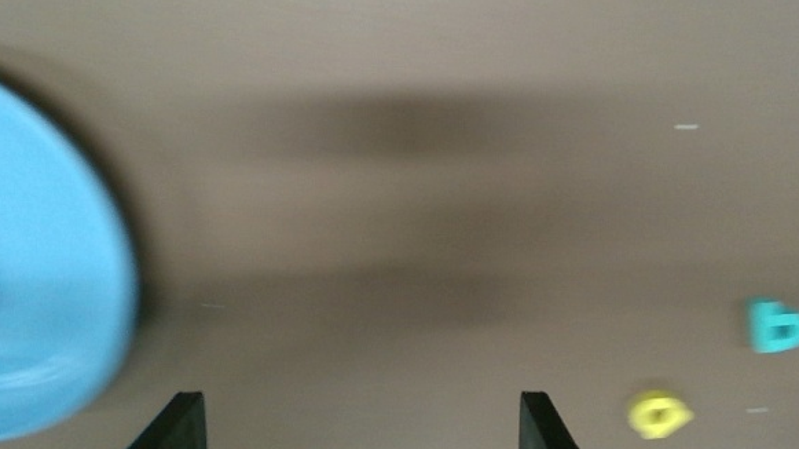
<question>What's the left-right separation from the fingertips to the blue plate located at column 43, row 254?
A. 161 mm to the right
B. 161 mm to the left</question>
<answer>B</answer>
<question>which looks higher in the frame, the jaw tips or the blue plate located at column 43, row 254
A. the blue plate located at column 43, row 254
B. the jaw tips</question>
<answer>A</answer>
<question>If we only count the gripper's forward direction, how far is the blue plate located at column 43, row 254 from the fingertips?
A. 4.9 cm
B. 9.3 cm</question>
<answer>B</answer>
